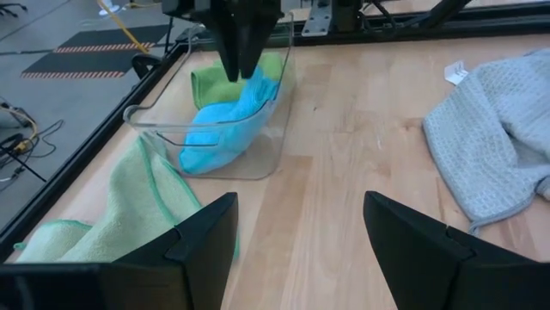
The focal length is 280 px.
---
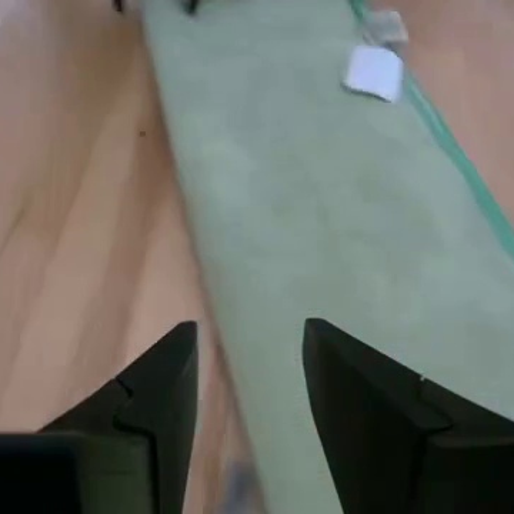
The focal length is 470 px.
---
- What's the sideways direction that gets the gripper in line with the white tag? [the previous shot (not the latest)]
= right
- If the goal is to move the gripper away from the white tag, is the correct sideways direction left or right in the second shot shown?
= left
